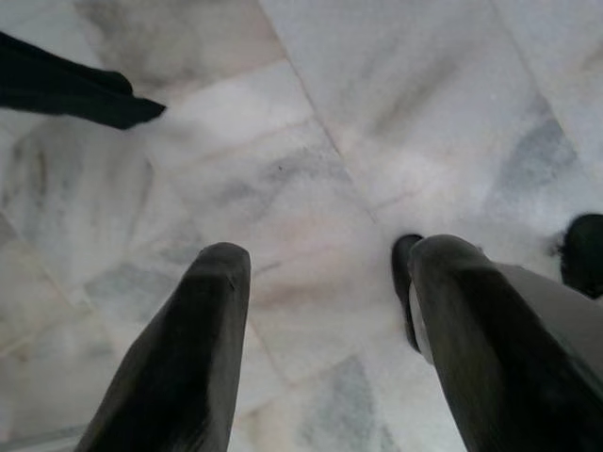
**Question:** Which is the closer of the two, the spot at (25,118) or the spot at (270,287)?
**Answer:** the spot at (270,287)

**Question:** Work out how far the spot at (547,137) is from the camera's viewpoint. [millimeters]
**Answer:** 593 millimetres

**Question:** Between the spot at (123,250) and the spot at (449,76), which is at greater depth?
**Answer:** the spot at (123,250)

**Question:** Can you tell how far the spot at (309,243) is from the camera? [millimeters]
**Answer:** 677 millimetres

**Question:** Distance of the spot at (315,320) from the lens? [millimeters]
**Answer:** 684 millimetres

